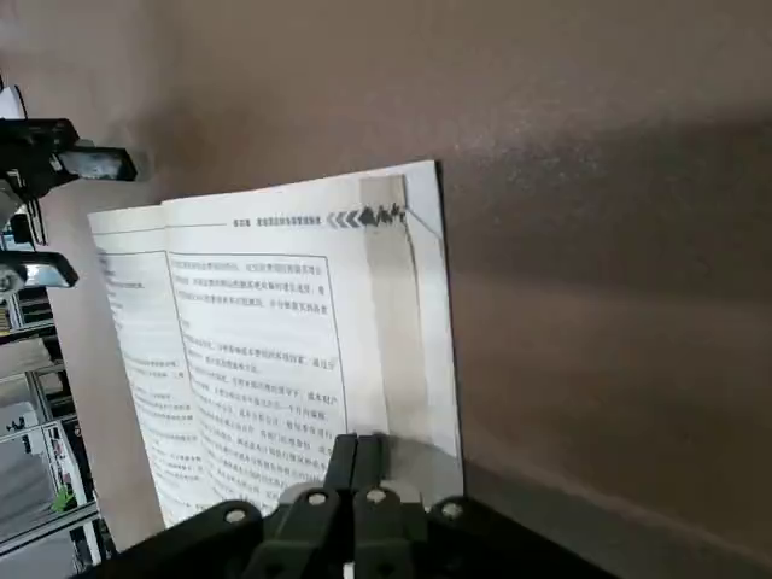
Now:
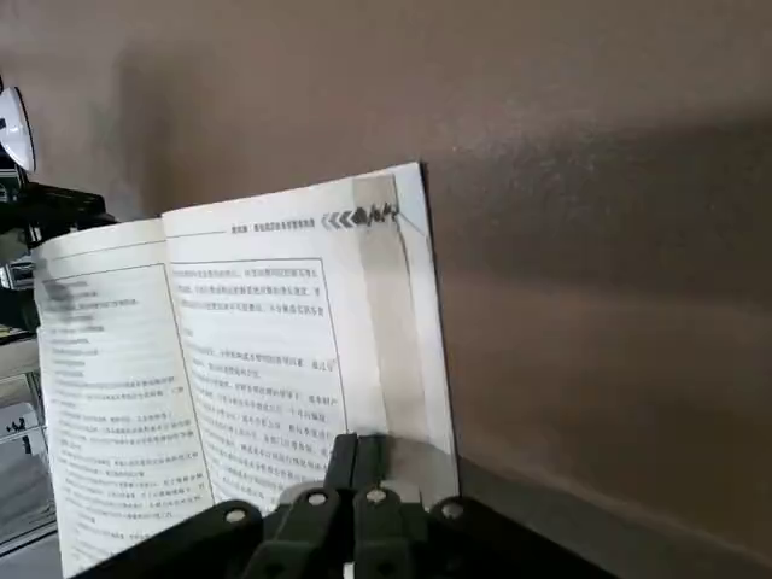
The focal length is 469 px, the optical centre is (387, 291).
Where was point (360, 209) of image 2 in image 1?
[367, 209]
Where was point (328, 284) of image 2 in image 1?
[332, 282]
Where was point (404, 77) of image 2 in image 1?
[411, 75]
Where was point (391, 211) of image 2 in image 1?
[399, 212]
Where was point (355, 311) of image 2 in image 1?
[360, 311]
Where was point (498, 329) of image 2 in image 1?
[506, 330]
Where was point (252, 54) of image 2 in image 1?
[256, 52]
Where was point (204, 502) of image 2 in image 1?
[206, 502]
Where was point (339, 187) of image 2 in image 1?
[346, 185]
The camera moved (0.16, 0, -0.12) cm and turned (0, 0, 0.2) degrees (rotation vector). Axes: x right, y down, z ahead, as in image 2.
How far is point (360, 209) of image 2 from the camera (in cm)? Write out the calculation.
Match in image 1: (367, 209)
Lens distortion: small
Corrected for the turn = (367, 209) rotated by (0, 0, -0.2) degrees = (367, 209)
Disparity in x = 367 - 360 = 7 px, too small to triangulate
Estimated depth ≈ 14.3 cm
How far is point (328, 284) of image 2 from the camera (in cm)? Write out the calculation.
Match in image 1: (332, 282)
Lens distortion: small
Corrected for the turn = (332, 282) rotated by (0, 0, -0.2) degrees = (332, 282)
Disparity in x = 332 - 328 = 4 px, too small to triangulate
Estimated depth ≈ 15.8 cm
